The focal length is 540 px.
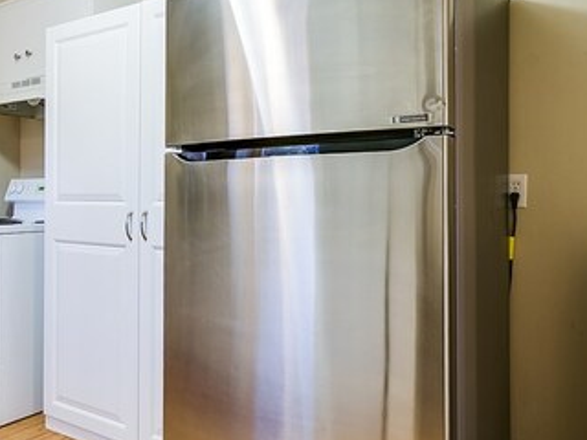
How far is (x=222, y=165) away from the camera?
1444mm

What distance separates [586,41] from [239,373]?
60.6 inches

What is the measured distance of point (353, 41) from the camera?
1.23m

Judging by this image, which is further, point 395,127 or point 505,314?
point 505,314

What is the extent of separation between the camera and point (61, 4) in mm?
2762

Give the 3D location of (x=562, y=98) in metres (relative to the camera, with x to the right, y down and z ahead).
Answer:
(0.90, -0.42, 1.87)

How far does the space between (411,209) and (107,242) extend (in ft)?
4.58

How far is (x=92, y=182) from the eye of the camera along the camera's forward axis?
2.18 m

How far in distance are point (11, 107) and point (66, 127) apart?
1.05m

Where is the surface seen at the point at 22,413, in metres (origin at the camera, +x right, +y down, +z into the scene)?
(-1.29, 0.91, 2.54)

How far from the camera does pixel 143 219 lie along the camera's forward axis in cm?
204

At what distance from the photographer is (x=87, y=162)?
86.6 inches

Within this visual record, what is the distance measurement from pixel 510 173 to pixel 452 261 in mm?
899

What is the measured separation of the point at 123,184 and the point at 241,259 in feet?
2.90

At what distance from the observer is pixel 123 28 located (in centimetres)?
205

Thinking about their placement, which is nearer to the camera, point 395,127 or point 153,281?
point 395,127

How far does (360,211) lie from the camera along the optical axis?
4.09 feet

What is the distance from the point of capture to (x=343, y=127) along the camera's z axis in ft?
4.10

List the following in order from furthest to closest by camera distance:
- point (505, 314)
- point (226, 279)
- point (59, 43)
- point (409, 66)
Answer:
point (59, 43)
point (505, 314)
point (226, 279)
point (409, 66)

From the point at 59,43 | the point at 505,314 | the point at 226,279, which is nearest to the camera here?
the point at 226,279

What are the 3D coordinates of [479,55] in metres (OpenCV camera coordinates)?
(0.49, -0.44, 1.44)

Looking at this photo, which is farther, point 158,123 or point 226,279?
point 158,123

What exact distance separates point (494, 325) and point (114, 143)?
151 centimetres
